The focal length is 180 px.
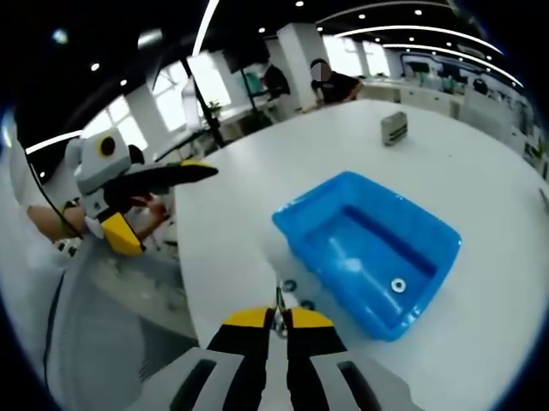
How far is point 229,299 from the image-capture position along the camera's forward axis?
0.192m

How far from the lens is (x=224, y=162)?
0.536 meters

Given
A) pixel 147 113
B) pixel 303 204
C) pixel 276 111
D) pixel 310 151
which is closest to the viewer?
pixel 303 204

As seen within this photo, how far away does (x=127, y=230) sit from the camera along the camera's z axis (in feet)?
0.350

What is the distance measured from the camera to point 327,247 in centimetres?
20.5

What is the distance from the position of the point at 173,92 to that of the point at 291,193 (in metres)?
4.067

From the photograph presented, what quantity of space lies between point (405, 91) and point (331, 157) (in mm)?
2459

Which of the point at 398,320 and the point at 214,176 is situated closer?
the point at 398,320

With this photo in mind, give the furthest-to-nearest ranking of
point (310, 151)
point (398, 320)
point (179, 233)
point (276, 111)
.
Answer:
point (276, 111) > point (310, 151) > point (179, 233) > point (398, 320)

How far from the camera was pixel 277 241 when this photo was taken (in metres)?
0.239

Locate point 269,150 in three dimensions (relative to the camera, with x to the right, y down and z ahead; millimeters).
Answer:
(-20, -200, 499)

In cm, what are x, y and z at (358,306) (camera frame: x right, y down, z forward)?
(5.9, 6.4, 11.2)

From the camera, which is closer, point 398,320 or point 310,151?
point 398,320

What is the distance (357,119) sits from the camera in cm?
55.1

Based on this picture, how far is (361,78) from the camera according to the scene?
3486mm

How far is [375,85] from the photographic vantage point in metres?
2.020

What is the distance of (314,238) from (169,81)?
4263 millimetres

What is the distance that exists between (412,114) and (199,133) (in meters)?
0.923

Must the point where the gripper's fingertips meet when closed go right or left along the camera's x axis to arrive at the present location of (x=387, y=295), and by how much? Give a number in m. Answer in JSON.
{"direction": "right", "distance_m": 0.103}

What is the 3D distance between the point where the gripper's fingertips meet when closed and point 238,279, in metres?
0.099

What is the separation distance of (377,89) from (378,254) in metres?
3.354

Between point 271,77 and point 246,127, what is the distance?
32.26 inches

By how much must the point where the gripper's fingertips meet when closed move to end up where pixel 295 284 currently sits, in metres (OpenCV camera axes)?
(0.016, 0.009, 0.060)

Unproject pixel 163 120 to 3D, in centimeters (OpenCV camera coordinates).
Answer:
(-237.0, -207.8, 283.6)

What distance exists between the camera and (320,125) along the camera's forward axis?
22.49 inches

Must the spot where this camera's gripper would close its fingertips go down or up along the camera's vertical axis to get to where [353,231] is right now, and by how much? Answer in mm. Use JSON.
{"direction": "up", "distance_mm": 47}
